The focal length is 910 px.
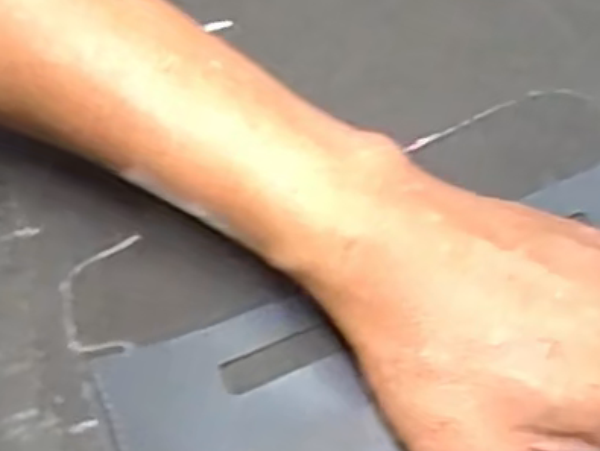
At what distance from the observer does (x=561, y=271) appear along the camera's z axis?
0.867 feet

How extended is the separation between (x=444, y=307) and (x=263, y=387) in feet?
0.22

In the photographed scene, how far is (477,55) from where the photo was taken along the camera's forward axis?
38.2 centimetres

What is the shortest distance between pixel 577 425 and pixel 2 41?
0.656ft

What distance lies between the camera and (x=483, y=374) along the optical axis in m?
0.25

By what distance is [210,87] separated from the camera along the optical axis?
0.914ft

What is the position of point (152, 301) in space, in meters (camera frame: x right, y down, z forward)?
(-0.049, 0.025, 0.306)

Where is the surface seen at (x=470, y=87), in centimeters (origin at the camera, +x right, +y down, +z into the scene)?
(7.0, -5.7, 37.0)

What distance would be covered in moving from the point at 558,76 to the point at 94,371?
21.8cm

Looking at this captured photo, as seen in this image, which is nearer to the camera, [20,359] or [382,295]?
[382,295]

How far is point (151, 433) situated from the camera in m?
0.27

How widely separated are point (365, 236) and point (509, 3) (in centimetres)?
18.9

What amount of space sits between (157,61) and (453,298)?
0.375 ft

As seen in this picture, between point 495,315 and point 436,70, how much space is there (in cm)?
14.6

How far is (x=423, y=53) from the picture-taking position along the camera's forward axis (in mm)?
379

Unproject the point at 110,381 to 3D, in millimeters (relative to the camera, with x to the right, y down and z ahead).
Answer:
(-58, 47, 282)

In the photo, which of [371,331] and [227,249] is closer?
[371,331]

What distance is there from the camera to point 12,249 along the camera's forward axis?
0.32 meters

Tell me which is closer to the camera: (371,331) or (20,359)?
(371,331)

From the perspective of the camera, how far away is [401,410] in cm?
26.2

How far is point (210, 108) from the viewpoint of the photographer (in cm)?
27.5
